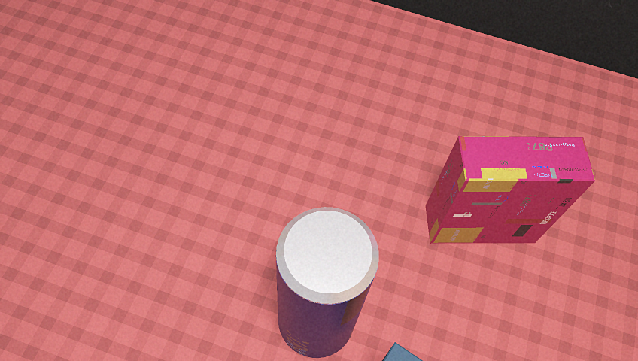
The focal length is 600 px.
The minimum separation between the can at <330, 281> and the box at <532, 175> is 7.9 cm.
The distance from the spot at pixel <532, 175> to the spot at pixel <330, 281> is 15.4 cm.
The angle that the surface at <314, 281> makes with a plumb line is 90°.
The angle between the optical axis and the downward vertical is 29°.
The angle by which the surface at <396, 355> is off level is 0°.
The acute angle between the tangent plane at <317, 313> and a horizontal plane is 90°.
